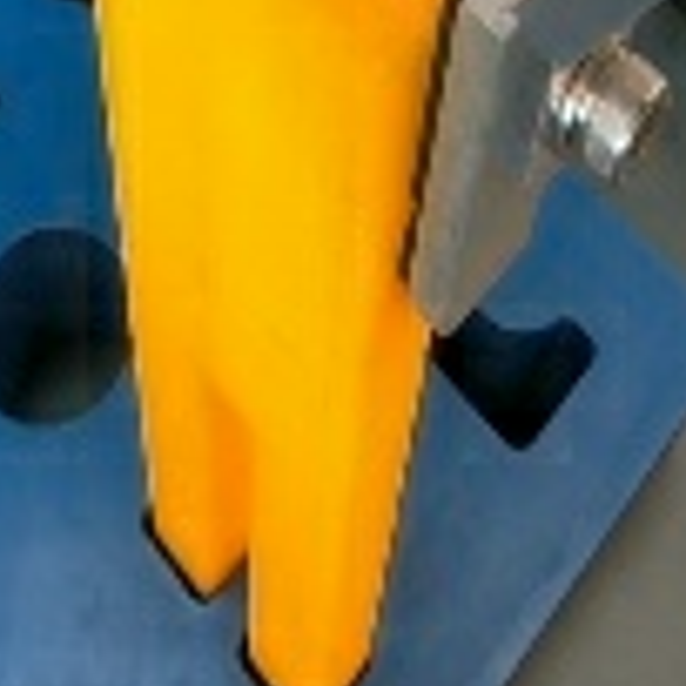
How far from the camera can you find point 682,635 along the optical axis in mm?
293

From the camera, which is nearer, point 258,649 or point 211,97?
point 211,97

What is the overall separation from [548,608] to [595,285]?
6.5cm

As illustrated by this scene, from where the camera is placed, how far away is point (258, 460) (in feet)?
0.591

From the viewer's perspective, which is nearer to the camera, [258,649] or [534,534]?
[258,649]

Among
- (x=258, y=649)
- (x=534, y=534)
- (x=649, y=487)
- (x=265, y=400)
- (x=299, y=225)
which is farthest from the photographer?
(x=649, y=487)

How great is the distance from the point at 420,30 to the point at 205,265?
0.189 feet

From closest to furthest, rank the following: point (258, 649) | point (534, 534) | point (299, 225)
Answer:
point (299, 225) → point (258, 649) → point (534, 534)

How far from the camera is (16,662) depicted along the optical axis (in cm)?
23.0

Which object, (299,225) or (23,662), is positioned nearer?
(299,225)

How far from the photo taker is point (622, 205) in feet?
1.117

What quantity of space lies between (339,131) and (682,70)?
0.888ft

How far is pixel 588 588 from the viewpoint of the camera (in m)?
0.296

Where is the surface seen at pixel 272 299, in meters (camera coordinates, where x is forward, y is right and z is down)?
(0.149, -0.010, -0.005)

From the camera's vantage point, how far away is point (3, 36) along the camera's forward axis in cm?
28.9

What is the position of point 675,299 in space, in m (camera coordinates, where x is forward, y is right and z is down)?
(0.271, 0.082, -0.008)

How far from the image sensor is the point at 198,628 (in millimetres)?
235

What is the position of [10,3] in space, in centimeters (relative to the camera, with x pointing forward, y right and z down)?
(29.3, -9.6, -7.3)

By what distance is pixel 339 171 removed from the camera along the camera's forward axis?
4.83 inches

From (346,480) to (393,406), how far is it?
0.011 meters

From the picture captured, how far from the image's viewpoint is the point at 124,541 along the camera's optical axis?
9.49 inches

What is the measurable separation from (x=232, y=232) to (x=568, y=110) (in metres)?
0.053
